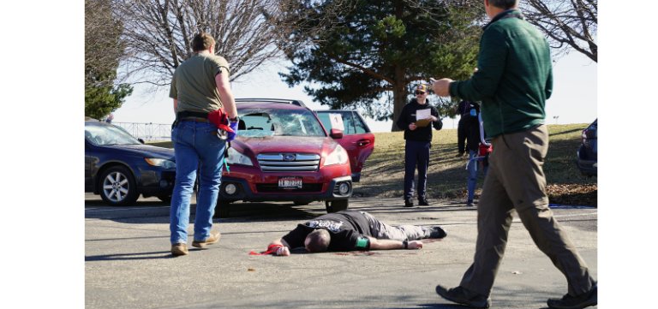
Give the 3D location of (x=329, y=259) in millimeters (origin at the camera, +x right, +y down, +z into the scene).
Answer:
(4, 919, 7312)

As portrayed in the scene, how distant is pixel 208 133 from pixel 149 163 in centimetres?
633

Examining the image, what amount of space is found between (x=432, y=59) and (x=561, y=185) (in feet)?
65.2

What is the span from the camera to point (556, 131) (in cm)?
2662

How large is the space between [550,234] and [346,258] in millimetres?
2878

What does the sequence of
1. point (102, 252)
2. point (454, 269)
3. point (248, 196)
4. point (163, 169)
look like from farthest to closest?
point (163, 169) → point (248, 196) → point (102, 252) → point (454, 269)

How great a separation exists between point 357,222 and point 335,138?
4205 millimetres

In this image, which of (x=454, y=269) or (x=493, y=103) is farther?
(x=454, y=269)

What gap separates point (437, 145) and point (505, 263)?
1778cm

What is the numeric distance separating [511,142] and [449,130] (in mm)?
27113

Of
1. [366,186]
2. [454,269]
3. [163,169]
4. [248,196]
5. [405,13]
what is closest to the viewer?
[454,269]

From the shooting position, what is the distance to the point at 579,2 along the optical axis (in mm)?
16669

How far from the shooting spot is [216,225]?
33.4 ft

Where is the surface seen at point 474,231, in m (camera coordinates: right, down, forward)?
(1.68, 0.89, 9.67)

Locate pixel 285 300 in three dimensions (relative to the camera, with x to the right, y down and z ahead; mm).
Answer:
(-280, 948, 5429)

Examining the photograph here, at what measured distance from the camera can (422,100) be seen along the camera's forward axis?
13153 millimetres

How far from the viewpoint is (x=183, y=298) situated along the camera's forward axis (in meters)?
5.63

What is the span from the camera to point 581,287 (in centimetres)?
477

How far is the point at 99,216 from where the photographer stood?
37.9ft

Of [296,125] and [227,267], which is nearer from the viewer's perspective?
[227,267]

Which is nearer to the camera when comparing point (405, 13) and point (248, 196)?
point (248, 196)

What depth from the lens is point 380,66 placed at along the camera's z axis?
3885cm

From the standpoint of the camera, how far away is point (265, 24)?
26.4 m
